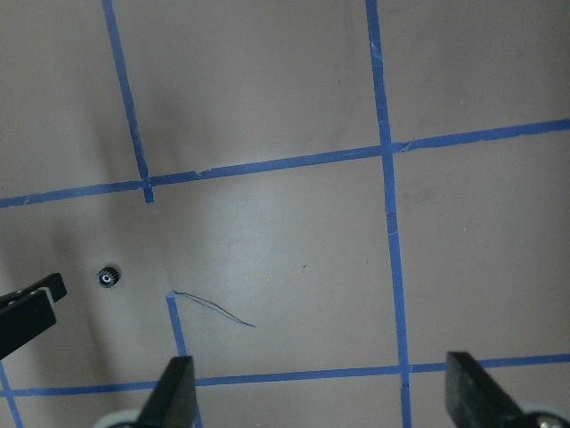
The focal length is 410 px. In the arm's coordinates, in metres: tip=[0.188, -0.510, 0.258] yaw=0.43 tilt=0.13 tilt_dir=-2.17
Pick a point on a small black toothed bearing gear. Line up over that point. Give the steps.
Small black toothed bearing gear: pixel (108, 276)
Going straight down, the gripper lands at: (327, 224)
Error right in the picture ~ -0.240 m
Error up in the picture ~ -0.058 m
Picture right, in the arm's axes = (cos(yaw), sin(yaw)) = (cos(0.43), sin(0.43)) = (0.909, 0.417)
Picture up, in the arm's axes = (-sin(yaw), cos(yaw)) = (-0.417, 0.909)
Move = error right * picture right + error up * picture up = -0.240 * (0.909, 0.417) + (-0.058) * (-0.417, 0.909) = (-0.194, -0.153) m
New position = tip + move = (0.188, -0.510) + (-0.194, -0.153) = (-0.006, -0.663) m
Distance to move = sqrt((-0.194)**2 + (-0.153)**2) = 0.247 m
Lined up already (within 0.02 m)? 0.247 >= 0.02, so no
